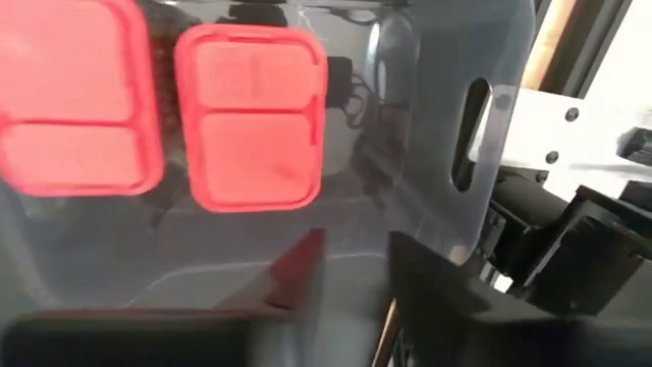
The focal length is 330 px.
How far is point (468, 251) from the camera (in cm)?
26.6
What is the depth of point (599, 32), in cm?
20.2
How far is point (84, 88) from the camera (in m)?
0.102
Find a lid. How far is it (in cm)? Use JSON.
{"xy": [252, 71], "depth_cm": 10.9}
